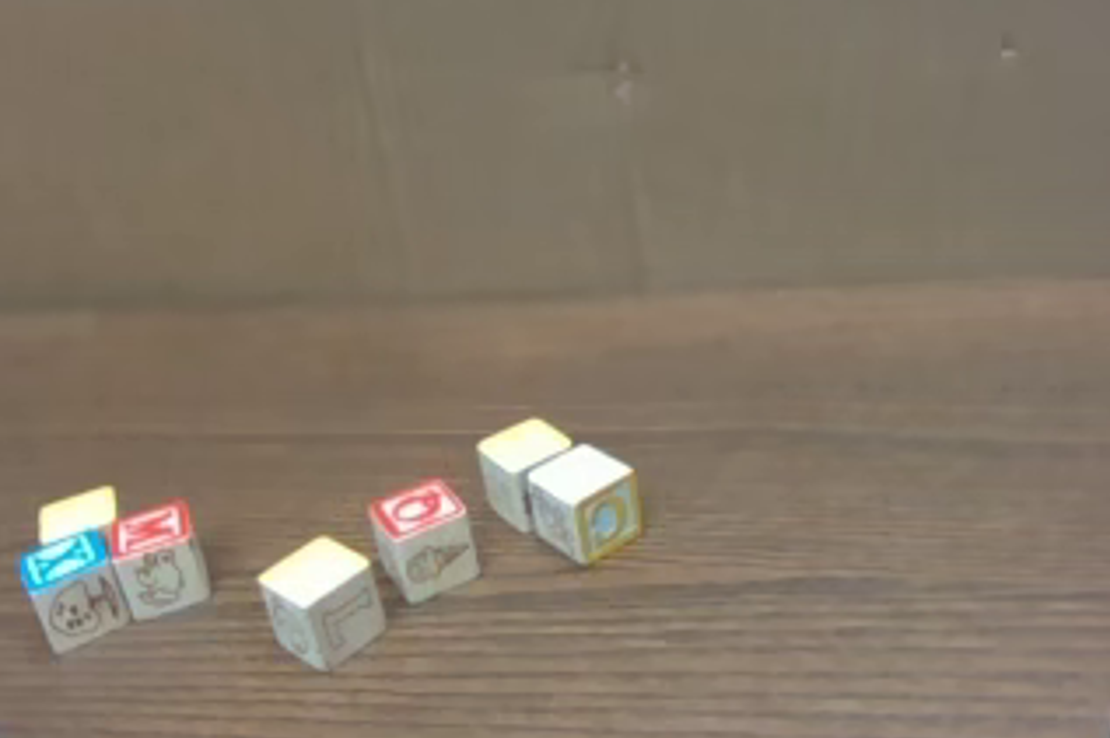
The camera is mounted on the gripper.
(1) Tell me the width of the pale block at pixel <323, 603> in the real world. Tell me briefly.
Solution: I'd put it at 4.0 centimetres.
